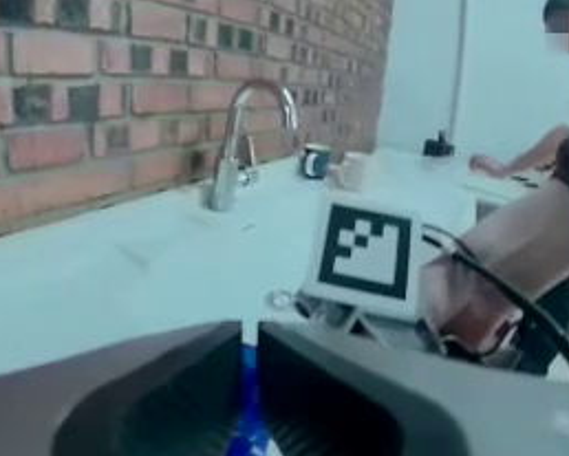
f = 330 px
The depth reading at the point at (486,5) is 1.277 metres.
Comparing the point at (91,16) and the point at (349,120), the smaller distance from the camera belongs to the point at (91,16).
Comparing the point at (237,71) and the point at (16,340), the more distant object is the point at (237,71).
